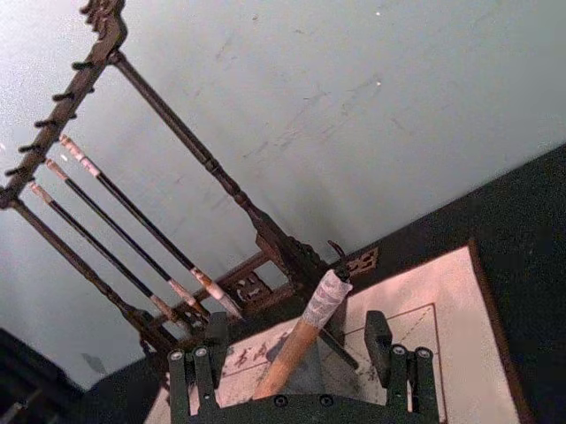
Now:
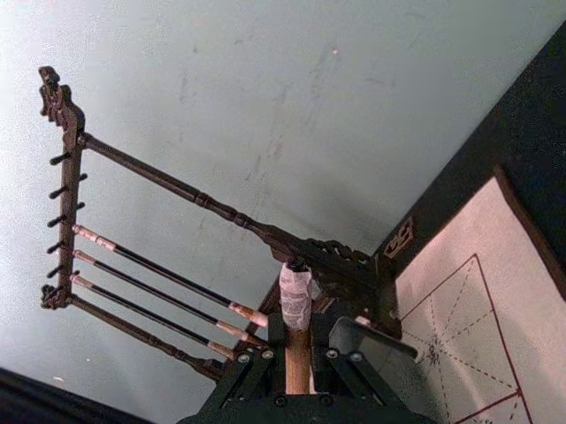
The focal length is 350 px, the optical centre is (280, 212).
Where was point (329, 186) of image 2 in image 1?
[317, 194]
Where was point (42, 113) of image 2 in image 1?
[82, 11]
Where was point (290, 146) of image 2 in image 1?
[300, 145]
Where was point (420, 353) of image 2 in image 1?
[360, 367]
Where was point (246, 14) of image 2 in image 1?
[318, 12]
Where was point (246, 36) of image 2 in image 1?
[308, 31]
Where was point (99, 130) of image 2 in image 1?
hidden
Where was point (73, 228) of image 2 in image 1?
[61, 138]
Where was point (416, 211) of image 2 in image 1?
[383, 245]
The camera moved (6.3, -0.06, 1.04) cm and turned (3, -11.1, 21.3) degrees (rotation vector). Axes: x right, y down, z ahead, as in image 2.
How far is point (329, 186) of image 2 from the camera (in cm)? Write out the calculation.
Match in image 1: (317, 194)
Lens distortion: small
With the camera's turn undone = (317, 194) rotated by (-3, 11.1, -21.3) degrees = (380, 186)
Parallax in x = 380 - 329 = 51 px
Pixels from centre = 380 - 280 = 100 px
Depth = (focal length * move right - pixels from centre * move ahead) / parallax = (350 * 6.3 - 100 * 1.04) / 51 = (2205 - 104) / 51 = 2101 / 51 = 41.2 cm
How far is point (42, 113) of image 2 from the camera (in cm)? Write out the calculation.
Match in image 1: (82, 11)
Lens distortion: small
With the camera's turn undone = (82, 11) rotated by (-3, 11.1, -21.3) degrees = (118, 115)
Parallax in x = 118 - 42 = 76 px
Pixels from centre = 118 - 280 = -162 px
Depth = (focal length * move right - pixels from centre * move ahead) / parallax = (350 * 6.3 - (-162) * 1.04) / 76 = (2205 - (-168.48)) / 76 = 2373.48 / 76 = 31.2 cm
